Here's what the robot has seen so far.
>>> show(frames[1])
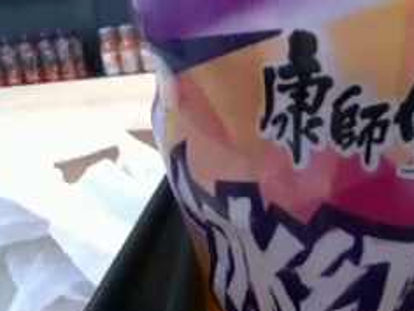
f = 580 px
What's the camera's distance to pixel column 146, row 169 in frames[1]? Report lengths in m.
Around 0.28 metres.
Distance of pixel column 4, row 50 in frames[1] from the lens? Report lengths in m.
Around 2.08 metres.
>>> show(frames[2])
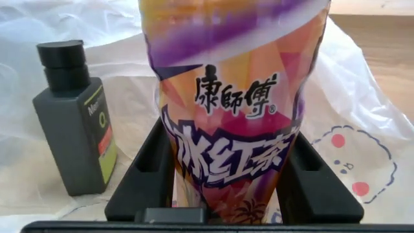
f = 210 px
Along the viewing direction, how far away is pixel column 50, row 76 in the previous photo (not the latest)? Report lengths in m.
Around 2.06 metres.
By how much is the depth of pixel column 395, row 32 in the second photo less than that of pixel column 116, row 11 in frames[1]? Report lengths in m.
1.88 metres.
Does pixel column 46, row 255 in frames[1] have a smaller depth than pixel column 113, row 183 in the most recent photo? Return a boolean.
False
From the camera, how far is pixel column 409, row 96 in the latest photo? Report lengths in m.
Around 0.28 metres.
